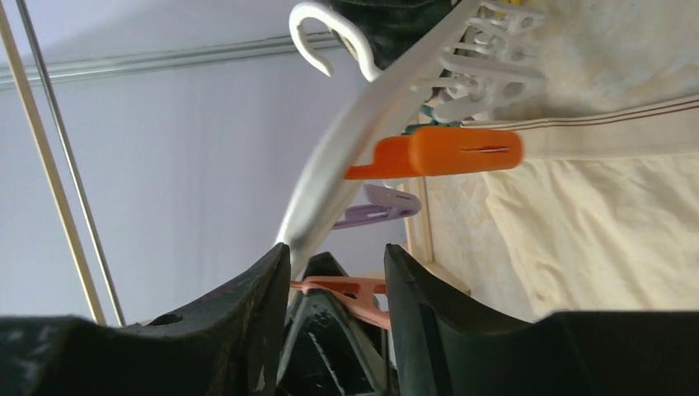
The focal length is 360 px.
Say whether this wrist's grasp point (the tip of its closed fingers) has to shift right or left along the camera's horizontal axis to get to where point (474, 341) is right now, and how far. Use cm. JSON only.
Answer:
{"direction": "right", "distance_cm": 2.2}

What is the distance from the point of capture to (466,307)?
0.267ft

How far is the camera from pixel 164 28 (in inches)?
30.51

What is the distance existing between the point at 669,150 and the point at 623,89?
0.054 m

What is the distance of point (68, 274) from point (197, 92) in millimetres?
492

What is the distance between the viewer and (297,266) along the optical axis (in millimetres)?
161

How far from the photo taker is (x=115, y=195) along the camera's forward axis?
2.612 feet

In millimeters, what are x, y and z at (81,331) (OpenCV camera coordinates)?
(-26, 13, 34)

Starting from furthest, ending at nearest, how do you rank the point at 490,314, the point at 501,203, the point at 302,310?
the point at 501,203, the point at 302,310, the point at 490,314

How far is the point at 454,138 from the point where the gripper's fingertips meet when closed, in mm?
67

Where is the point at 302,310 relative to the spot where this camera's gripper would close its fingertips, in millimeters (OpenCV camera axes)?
(-20, 35, 31)

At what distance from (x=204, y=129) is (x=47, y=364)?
0.889 m

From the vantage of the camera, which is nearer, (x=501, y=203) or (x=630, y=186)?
(x=630, y=186)

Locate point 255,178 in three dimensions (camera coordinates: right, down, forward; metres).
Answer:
(-0.222, -0.051, 0.837)

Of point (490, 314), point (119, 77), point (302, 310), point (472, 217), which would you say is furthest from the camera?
point (119, 77)

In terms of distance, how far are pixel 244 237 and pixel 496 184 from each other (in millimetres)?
576

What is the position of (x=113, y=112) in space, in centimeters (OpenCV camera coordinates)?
(-55.1, -20.4, 82.2)

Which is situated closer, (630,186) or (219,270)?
(630,186)

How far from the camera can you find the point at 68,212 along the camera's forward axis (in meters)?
0.537

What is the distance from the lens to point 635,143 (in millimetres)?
251

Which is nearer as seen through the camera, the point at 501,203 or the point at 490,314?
the point at 490,314

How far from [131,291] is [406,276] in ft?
2.776

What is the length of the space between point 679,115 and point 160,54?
95.8 cm

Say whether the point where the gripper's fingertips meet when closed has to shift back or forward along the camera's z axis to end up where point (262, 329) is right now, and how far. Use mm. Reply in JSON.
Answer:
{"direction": "back", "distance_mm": 56}

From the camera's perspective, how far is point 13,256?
755 mm

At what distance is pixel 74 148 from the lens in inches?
31.56

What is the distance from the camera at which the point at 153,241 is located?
0.790m
